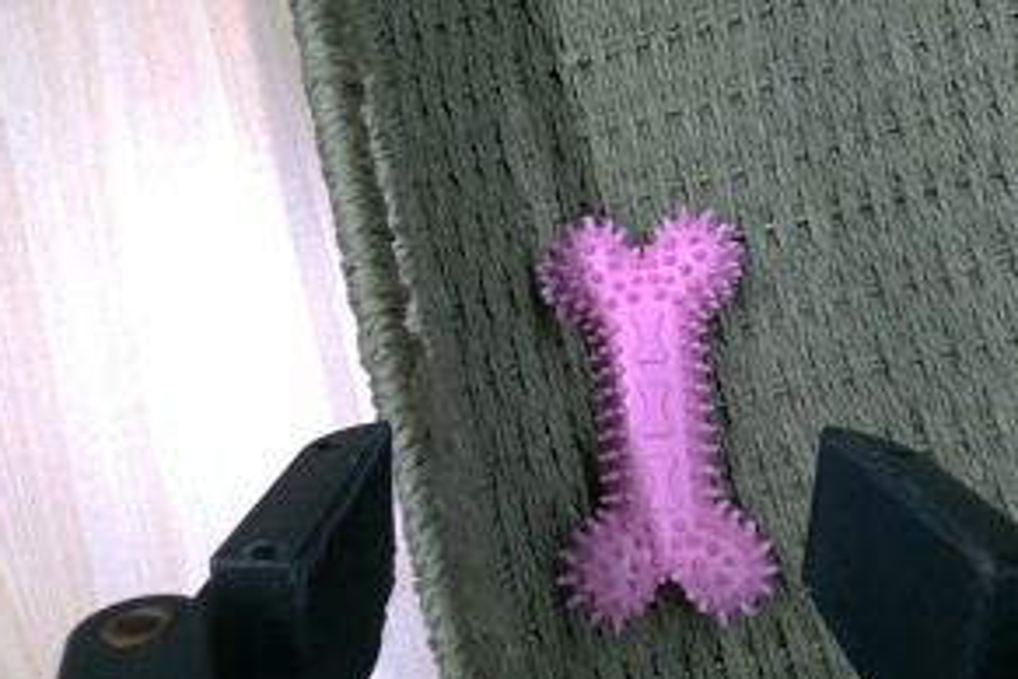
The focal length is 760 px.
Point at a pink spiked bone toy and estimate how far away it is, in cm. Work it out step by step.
Pixel: (638, 295)
Edges: (634, 248), (668, 579)
Apparent size = √((668 - 634)² + (579 - 248)²) = 333 px
True size ≈ 9.2 cm
Distance from the camera = focal length × true size / apparent size = 760 × 9.2 / 333 = 21.0 cm
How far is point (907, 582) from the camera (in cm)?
7.9
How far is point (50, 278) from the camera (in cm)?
26.2
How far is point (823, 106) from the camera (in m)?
0.243
